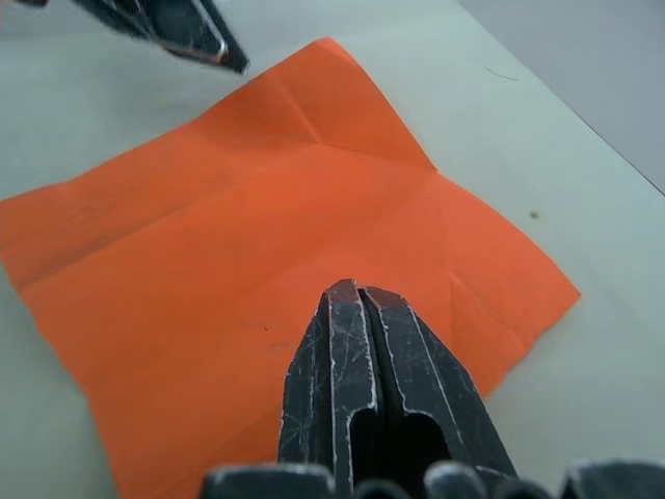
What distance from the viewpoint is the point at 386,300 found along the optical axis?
7.9 centimetres

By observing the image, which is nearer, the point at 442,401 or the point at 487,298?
the point at 442,401

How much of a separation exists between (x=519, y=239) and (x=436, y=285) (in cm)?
4.6

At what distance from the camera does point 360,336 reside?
70mm

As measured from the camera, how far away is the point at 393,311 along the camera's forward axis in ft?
0.25

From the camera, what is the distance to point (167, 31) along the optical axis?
0.444 ft

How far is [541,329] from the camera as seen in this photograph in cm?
14.0

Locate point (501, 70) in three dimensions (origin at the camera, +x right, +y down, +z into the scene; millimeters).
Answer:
(112, -117, 269)

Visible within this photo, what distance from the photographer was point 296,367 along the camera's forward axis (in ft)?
0.23

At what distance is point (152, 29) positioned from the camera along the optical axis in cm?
13.6

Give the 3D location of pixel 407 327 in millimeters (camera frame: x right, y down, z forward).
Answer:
(13, 14, 72)

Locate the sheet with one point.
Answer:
(239, 218)

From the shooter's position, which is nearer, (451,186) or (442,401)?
(442,401)

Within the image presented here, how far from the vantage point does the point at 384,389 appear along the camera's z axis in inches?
2.49

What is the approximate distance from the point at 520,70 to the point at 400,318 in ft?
0.87

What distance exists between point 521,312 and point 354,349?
3.75 inches
